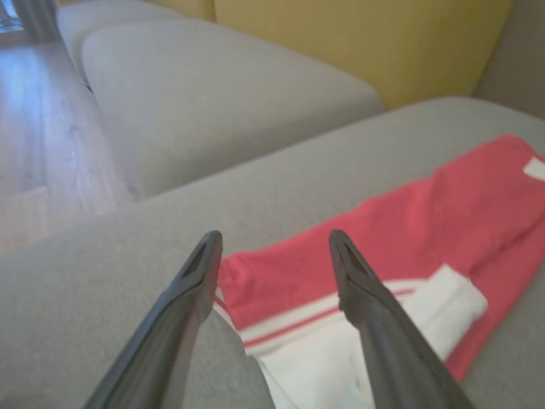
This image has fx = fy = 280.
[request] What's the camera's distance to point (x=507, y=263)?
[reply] 211 mm
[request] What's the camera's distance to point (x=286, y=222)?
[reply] 262 mm
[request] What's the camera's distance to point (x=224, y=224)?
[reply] 266 mm
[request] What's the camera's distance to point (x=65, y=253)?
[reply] 249 mm
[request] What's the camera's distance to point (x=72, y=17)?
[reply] 1407 mm
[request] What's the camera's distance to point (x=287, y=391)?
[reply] 144 mm
